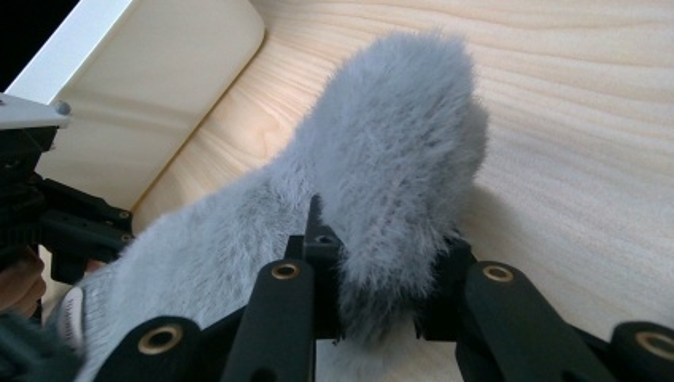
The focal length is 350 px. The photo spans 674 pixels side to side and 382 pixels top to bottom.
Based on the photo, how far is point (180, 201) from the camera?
10.63 inches

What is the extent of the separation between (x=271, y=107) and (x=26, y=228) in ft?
0.539

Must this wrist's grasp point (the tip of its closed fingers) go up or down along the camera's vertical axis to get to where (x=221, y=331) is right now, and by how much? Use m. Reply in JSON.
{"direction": "down", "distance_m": 0.019}

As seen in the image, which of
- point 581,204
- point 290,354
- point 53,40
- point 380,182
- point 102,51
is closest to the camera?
point 290,354

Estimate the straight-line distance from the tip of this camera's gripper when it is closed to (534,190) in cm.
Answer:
7.3

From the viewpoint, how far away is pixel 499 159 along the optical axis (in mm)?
148

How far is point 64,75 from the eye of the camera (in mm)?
371

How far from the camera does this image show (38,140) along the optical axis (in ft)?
0.656

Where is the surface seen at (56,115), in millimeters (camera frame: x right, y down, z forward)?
(-172, -46, 211)

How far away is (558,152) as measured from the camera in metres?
0.137

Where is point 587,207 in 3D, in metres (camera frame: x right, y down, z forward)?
(0.090, 0.006, 0.123)

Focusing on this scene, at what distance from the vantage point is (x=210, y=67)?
282 millimetres

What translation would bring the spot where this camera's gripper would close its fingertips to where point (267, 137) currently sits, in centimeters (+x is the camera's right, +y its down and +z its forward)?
(-5.8, -4.4, 13.3)

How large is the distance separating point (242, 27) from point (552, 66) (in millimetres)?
232

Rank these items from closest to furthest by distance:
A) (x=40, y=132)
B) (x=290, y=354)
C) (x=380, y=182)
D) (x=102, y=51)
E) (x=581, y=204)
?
1. (x=290, y=354)
2. (x=380, y=182)
3. (x=581, y=204)
4. (x=40, y=132)
5. (x=102, y=51)

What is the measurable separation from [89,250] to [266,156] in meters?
0.118

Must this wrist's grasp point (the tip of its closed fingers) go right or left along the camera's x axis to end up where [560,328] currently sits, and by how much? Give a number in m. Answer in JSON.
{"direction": "right", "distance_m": 0.027}

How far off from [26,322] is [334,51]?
0.227 m

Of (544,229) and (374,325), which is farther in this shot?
(544,229)

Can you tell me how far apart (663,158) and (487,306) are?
0.353 ft

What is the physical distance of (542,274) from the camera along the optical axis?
122mm

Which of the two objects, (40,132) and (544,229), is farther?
(40,132)

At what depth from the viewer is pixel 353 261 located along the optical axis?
0.246ft

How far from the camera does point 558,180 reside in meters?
0.132

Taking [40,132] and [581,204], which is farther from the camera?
[40,132]

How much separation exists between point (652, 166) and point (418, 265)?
0.340 feet

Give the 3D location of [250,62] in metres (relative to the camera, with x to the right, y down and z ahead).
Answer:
(-0.077, -0.115, 0.310)
